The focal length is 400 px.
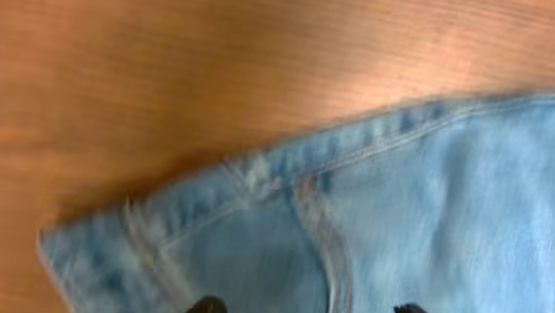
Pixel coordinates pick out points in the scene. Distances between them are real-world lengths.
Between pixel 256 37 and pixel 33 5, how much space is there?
0.294 ft

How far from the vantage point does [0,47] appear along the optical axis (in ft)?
0.572

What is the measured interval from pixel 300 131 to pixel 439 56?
65 mm

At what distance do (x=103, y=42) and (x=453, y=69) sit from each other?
14.3 cm

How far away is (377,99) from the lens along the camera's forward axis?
0.165 m

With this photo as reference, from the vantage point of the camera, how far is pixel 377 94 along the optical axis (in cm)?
16.5

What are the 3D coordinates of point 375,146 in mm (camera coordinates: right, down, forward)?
(42, -4, 167)

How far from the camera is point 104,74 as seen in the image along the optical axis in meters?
0.173

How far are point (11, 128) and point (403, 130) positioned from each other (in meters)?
0.164

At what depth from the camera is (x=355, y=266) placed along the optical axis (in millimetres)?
174

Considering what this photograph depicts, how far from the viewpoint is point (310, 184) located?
0.171 meters

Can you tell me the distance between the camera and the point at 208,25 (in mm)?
167

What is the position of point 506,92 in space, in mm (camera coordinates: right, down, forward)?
(96, -27, 161)

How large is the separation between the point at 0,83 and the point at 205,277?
117 millimetres

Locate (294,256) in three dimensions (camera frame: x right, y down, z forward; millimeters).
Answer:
(8, 44, 175)

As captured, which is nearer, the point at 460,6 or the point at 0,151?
the point at 460,6

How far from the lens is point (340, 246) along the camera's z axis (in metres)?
0.173

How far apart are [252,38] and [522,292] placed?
0.162 m

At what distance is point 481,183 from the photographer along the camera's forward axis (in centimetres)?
16.6
